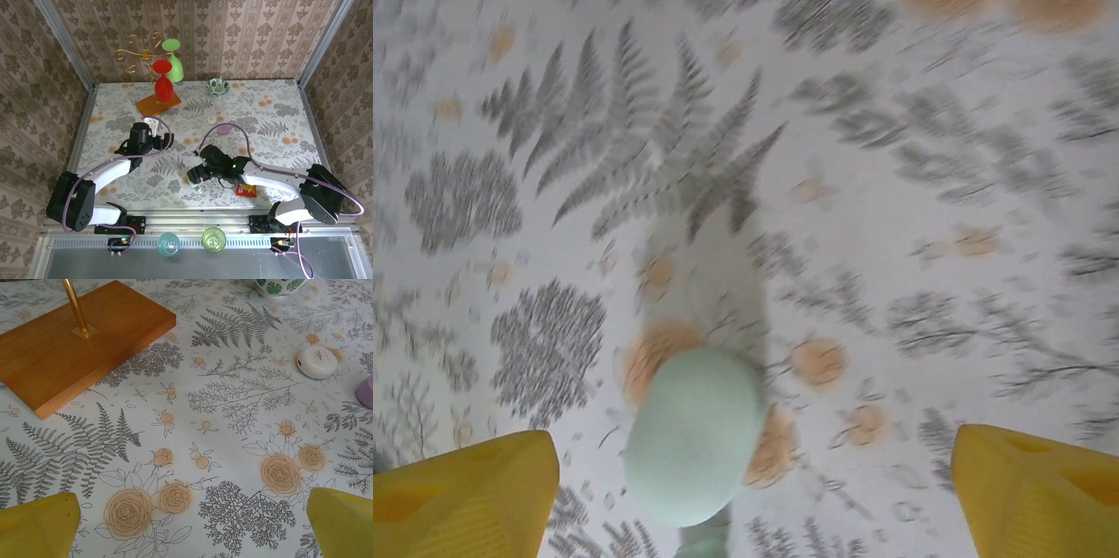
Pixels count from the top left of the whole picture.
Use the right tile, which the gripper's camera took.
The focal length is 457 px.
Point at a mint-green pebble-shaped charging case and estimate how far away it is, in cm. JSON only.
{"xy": [695, 433], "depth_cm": 14.8}
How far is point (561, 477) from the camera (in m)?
0.185
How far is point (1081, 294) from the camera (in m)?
0.149
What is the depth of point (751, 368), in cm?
16.7
